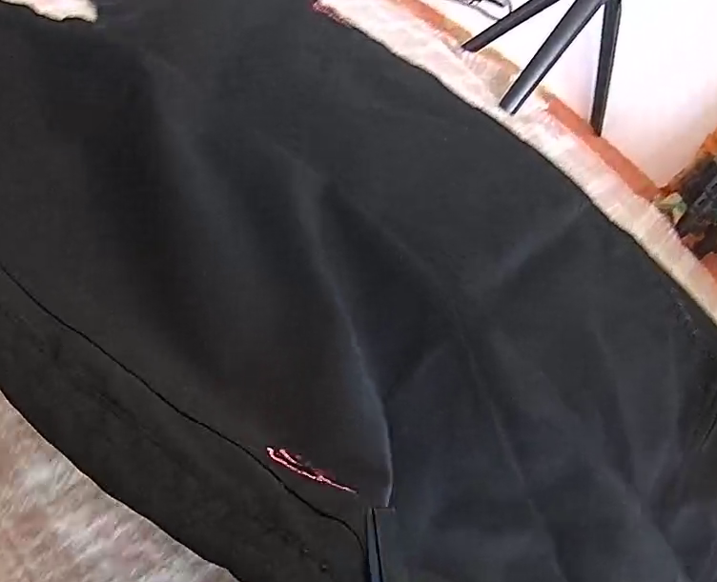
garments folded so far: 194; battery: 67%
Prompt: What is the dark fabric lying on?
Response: A pale rug with a reddish border

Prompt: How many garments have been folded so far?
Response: 194 garments

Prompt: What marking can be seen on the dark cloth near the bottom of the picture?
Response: A small red outline, like a logo

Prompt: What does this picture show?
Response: A dark piece of clothing is spread out over a pale, reddish-edged rug, with some thin dark legs of a stand behind it.

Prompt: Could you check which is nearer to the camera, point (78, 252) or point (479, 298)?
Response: point (78, 252)

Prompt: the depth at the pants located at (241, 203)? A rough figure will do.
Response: 0.24 meters

